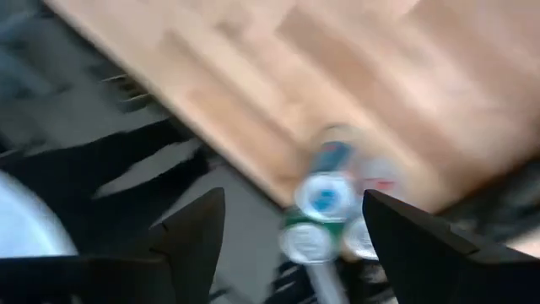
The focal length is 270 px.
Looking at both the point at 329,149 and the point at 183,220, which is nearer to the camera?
the point at 183,220

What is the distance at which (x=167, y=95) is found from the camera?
412 mm

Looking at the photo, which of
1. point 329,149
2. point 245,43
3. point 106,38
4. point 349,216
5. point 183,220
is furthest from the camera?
point 106,38

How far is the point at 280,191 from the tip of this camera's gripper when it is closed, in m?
0.32

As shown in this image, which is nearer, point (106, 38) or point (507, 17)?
point (507, 17)

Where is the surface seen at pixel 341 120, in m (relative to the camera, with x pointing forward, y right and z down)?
(0.347, 0.084, -0.039)

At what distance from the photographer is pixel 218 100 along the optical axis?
390 millimetres

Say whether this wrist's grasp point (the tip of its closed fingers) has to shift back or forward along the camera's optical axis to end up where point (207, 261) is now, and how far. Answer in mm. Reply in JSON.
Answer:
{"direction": "back", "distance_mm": 27}

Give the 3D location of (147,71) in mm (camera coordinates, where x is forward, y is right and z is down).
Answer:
(406, -192, -119)

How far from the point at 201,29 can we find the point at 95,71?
0.701 ft

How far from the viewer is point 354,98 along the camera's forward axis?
331mm

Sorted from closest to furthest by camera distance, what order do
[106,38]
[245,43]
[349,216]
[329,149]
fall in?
1. [349,216]
2. [329,149]
3. [245,43]
4. [106,38]

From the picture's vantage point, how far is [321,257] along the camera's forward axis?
291 mm

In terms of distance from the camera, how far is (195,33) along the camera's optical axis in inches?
14.17

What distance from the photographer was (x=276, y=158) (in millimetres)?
401

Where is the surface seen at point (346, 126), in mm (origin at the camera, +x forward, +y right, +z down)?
(349, 90, -32)

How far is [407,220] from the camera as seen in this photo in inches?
3.04

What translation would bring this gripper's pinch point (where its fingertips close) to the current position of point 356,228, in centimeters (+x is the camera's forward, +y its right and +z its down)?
(14.8, 6.6, 5.4)

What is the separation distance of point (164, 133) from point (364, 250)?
0.35m

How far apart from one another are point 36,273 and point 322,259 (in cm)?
28.8

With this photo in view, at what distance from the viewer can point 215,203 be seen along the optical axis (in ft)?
0.29

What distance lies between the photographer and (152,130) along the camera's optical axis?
1.481 feet

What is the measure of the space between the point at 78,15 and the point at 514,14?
544 mm

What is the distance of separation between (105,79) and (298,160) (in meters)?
0.34

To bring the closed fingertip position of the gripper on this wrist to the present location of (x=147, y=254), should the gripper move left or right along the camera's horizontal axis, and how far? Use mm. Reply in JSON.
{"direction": "left", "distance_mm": 38}

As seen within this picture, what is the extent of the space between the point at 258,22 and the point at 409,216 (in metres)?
0.31

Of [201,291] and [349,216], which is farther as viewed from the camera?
[349,216]
